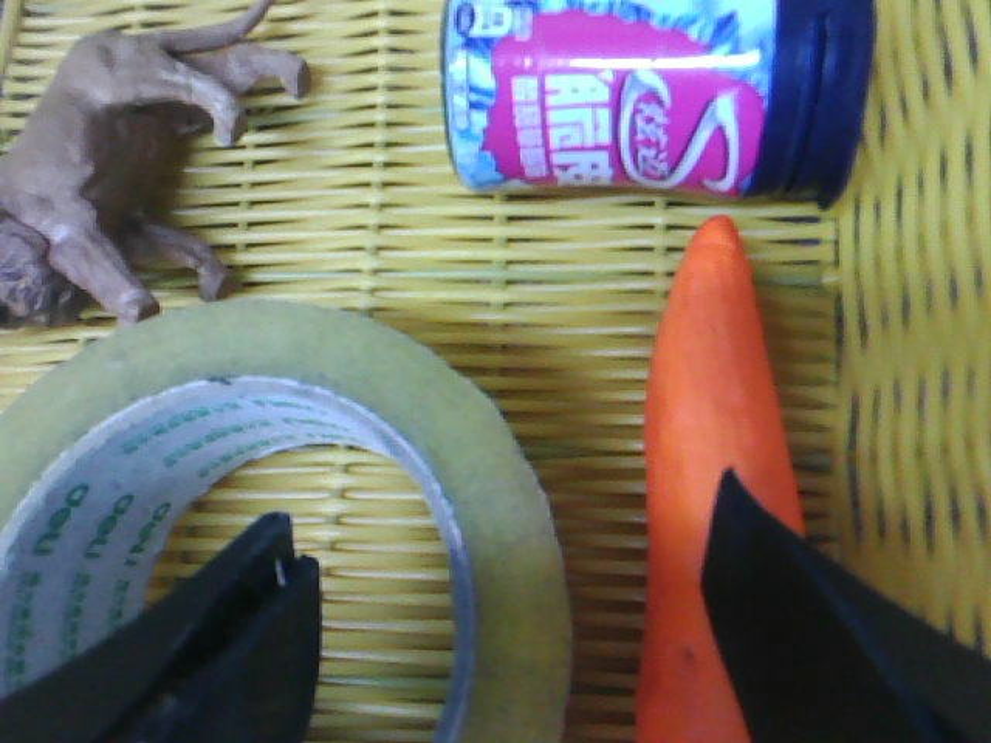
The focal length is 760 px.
Still short of the orange carrot located at (716, 466) after the jaws advance 0.01 m straight ahead? Yes or no?
Yes
What is the pink-labelled can located at (635, 96)'s position relative to the fingertips, in the tool frame in metres? A rough figure will do. Digits only. Count right and up and forward as positive.
+0.02, +0.07, +0.05
gripper axis vs the tape located at (312, 466): inside 0.02 m? Yes or no?
No
sideways + vertical offset from gripper axis to the orange carrot located at (716, 466)
Give it in metres. A rough figure will do. Digits only. Count right and up as positive.
+0.04, +0.00
how far left-right is the toy animal located at (126, 155) relative to the hand
Give it in metres. A rough figure will do. Digits only. Count right as positive.
-0.09
What advance is still needed to bring the fingertips level with the toy animal located at (126, 155) in metres? A rough figure will do. Digits only.
0.08
How far must you still advance to be level with the tape located at (312, 466) in metres? A rough figure will do. Digits only.
0.06
